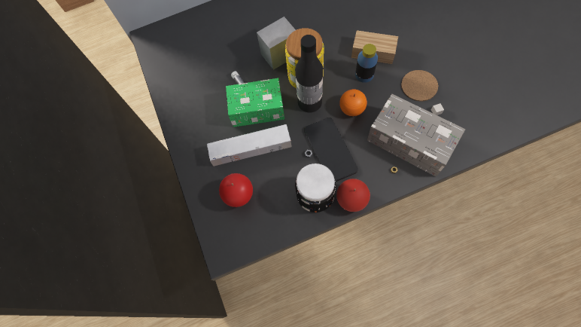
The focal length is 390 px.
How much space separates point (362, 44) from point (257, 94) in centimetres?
29.3

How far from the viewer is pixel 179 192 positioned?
164.6cm

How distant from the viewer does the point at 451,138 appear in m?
0.842

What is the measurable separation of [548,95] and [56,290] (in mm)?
1072

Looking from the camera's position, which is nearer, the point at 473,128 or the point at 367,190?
the point at 367,190

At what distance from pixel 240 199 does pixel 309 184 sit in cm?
15.4

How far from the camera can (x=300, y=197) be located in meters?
0.812

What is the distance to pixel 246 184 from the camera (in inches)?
33.35

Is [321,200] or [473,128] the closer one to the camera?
[321,200]

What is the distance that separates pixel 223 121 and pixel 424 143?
47.1 centimetres

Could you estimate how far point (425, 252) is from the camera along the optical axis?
163.2 centimetres

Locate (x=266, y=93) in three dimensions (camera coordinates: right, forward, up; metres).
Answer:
(-0.056, 0.923, 0.165)

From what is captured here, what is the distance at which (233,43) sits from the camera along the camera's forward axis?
3.471ft

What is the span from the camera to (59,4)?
2.172 metres

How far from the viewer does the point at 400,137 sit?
84.9cm

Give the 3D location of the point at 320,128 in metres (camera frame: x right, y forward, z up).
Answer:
(0.070, 0.941, 0.083)

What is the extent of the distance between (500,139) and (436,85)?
192 mm

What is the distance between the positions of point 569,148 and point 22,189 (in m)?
2.005

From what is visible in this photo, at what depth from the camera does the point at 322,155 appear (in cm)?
91.5

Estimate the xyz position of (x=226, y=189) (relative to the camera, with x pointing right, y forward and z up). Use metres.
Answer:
(-0.136, 0.837, -0.055)
